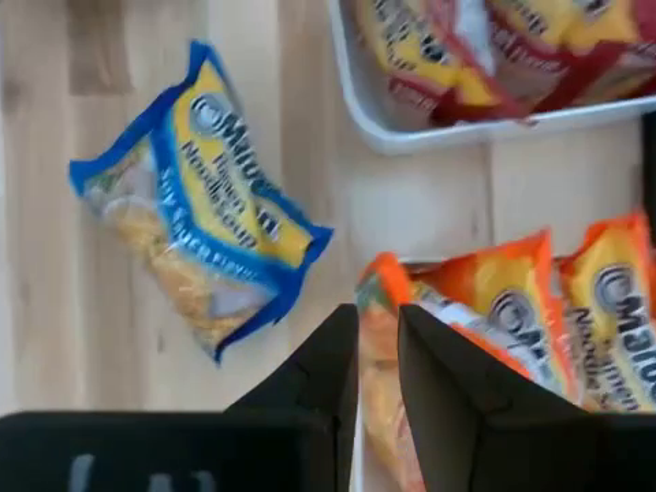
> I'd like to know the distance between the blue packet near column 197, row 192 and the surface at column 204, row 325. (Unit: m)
approximately 0.073 m
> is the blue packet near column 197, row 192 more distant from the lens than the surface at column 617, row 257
yep
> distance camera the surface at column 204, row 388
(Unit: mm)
approximately 280 mm
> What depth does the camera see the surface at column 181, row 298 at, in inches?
approximately 9.6 in
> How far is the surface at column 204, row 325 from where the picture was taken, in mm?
approximately 247 mm
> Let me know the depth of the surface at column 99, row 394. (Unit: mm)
approximately 281 mm
